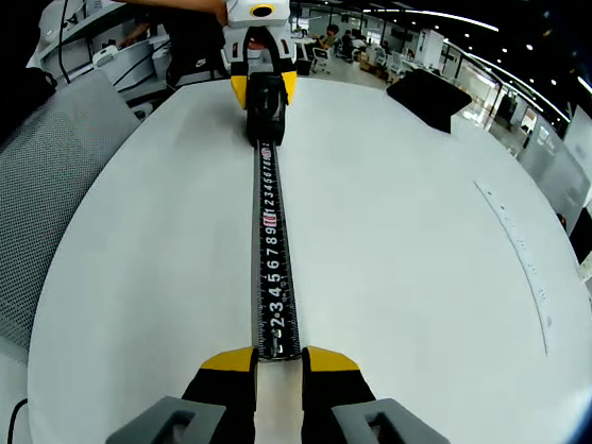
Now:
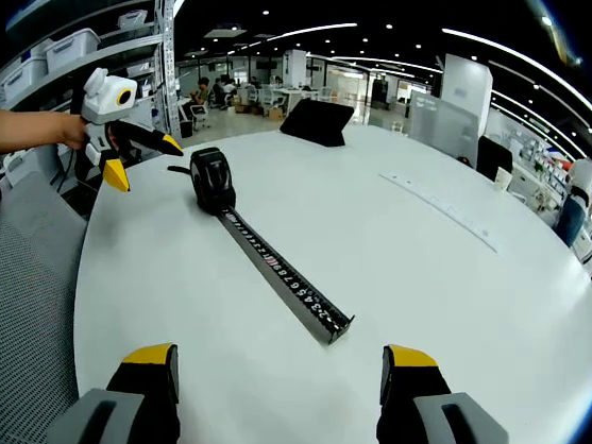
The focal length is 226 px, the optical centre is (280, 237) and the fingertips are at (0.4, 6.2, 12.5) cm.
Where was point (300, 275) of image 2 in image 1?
[287, 255]
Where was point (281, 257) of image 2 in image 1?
[283, 221]
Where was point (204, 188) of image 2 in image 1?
[252, 114]
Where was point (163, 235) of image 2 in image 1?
[193, 151]
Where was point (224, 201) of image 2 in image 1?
[269, 133]
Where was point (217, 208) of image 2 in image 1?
[256, 138]
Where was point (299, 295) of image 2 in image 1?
[267, 278]
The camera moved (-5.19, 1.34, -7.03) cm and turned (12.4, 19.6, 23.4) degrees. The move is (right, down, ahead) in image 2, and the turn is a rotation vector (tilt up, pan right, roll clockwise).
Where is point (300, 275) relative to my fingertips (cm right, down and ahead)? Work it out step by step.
Same point in image 1: (287, 255)
Lens distortion: small
Corrected for the turn = (287, 255) rotated by (-12.4, -19.6, -23.4) degrees = (226, 319)
Parallax in x = 226 - 300 = -74 px
Pixels from centre = 226 - 280 = -54 px
Depth = (focal length · move right - pixels from centre · move ahead) / parallax = (226 · (-5.19) - (-54) · (-7.03)) / (-74) = (-1172.94 - 379.62) / (-74) = -1552.56 / (-74) = 21.0 cm
Right of the camera = (x - centre x) · depth / focal length = (300 - 280) · 21.0 / 226 = 1.9 cm
Down from the camera = (y - centre y) · depth / focal length = (275 - 237) · 21.0 / 226 = 3.5 cm
From the fingertips = (right, down, depth) - fingertips = (1.9, 3.5, 21.0) - (0.4, 6.2, 12.5) = (1.5, -2.7, 8.5) cm
Between the fingers? no
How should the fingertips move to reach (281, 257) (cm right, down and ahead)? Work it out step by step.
Same point in image 1: (283, 221)
Lens distortion: small
Corrected for the turn = (283, 221) rotated by (-12.4, -19.6, -23.4) degrees = (208, 286)
Parallax in x = 208 - 281 = -73 px
Pixels from centre = 208 - 280 = -72 px
Depth = (focal length · move right - pixels from centre · move ahead) / parallax = (226 · (-5.19) - (-72) · (-7.03)) / (-73) = (-1172.94 - 506.16) / (-73) = -1679.1 / (-73) = 23.0 cm
Right of the camera = (x - centre x) · depth / focal length = (281 - 280) · 23.0 / 226 = 0.1 cm
Down from the camera = (y - centre y) · depth / focal length = (257 - 237) · 23.0 / 226 = 2.0 cm
From the fingertips = (right, down, depth) - fingertips = (0.1, 2.0, 23.0) - (0.4, 6.2, 12.5) = (-0.3, -4.2, 10.5) cm
Between the fingers? no
